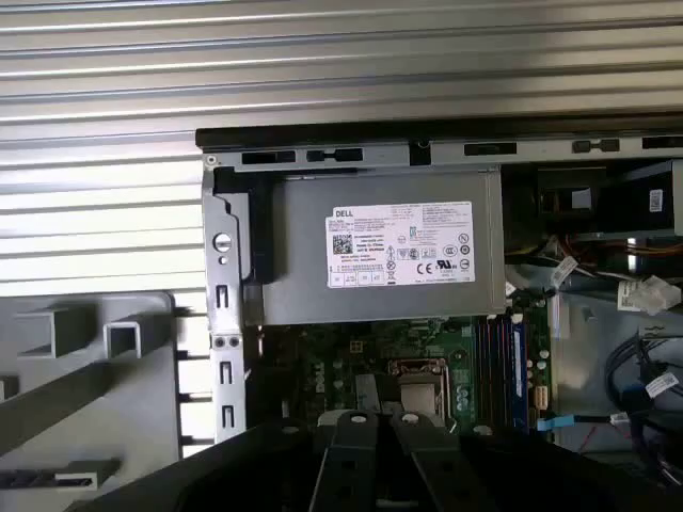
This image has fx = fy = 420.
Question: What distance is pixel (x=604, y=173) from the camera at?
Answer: 22.4cm, roughly.

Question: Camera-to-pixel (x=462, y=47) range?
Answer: About 37.1cm from the camera.

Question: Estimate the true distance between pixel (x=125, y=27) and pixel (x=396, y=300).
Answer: Somewhere around 35.3cm.

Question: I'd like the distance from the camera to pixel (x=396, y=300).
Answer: Maybe 22.4cm.

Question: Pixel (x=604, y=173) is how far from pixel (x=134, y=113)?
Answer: My estimate is 36.9cm.

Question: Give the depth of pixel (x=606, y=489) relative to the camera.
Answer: It's about 7.9cm away.

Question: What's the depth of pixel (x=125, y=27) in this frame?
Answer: 37.3cm or so.

